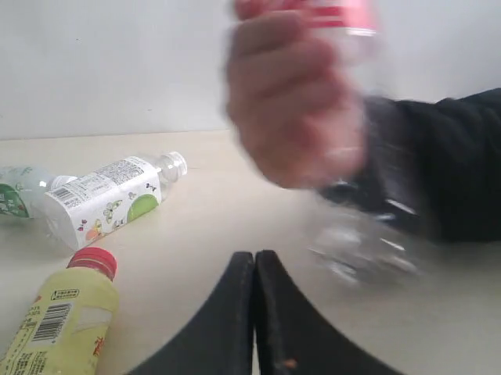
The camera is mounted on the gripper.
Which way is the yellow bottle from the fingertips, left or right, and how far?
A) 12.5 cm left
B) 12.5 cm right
A
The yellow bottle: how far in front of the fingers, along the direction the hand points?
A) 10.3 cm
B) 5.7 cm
A
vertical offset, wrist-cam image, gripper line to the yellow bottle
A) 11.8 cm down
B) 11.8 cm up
A
